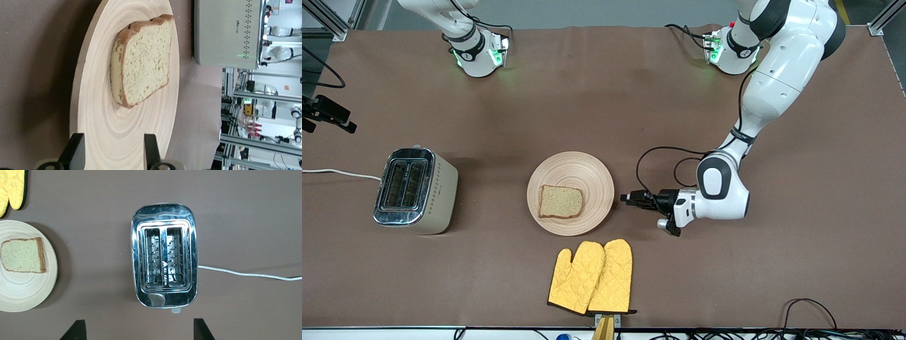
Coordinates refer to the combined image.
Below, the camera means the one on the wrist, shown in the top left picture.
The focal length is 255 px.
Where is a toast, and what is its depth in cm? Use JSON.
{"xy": [144, 62], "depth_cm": 34.1}
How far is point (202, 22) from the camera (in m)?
0.687
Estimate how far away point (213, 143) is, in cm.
124.2
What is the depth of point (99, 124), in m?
0.287
